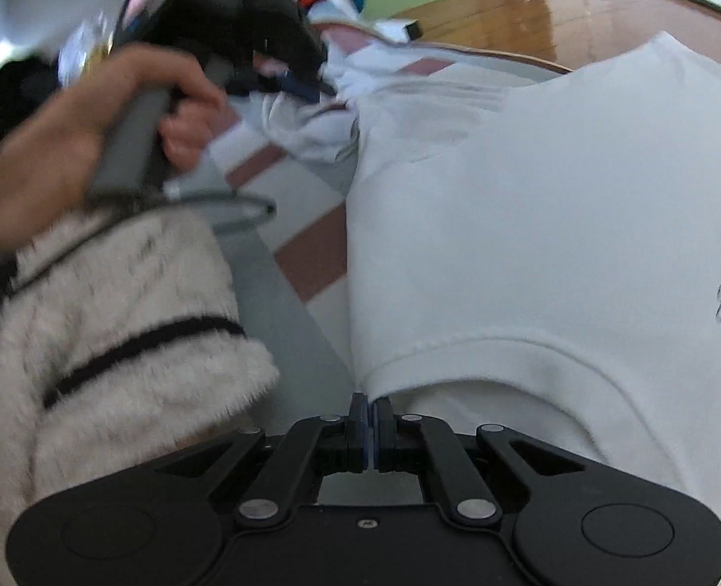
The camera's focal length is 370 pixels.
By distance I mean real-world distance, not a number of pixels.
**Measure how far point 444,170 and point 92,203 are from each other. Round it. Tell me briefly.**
Approximately 23 cm.

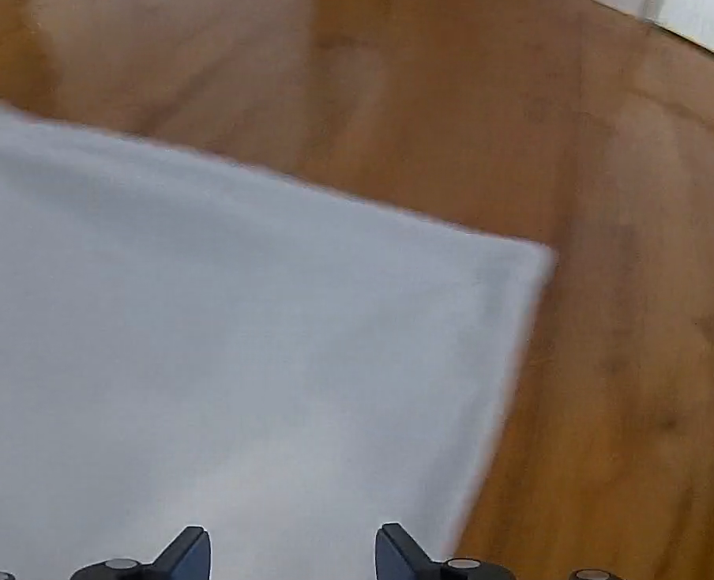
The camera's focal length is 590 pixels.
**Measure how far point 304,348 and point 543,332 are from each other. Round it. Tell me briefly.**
Approximately 17 cm.

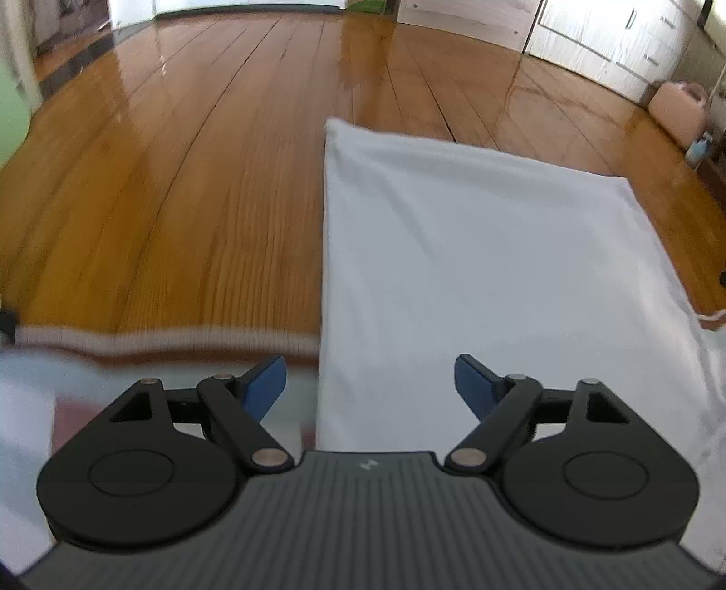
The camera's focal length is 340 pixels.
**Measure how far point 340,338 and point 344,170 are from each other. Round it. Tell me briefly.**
Approximately 19 cm.

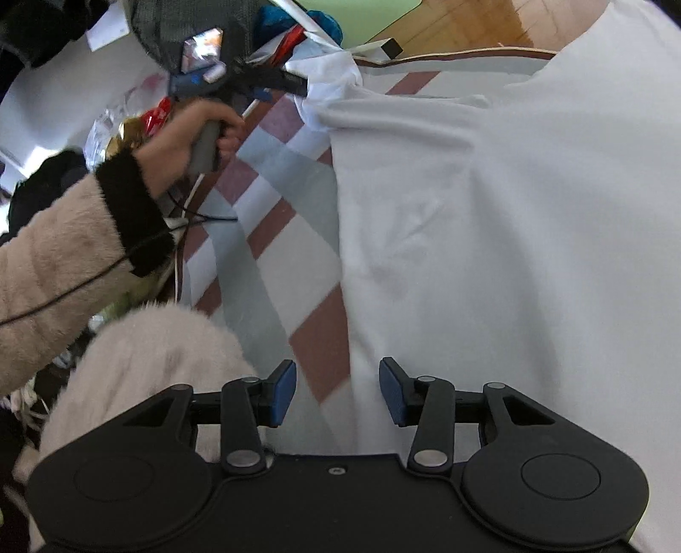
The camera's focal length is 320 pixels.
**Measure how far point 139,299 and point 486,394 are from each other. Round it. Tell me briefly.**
Approximately 62 cm.

